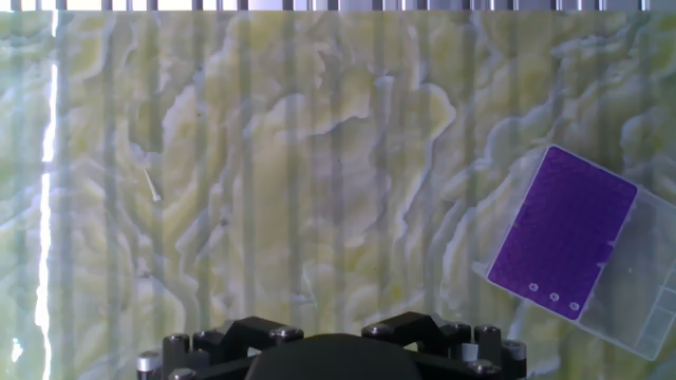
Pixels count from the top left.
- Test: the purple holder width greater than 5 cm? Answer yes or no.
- yes
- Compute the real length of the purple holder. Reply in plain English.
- Around 11.8 cm, longest side.
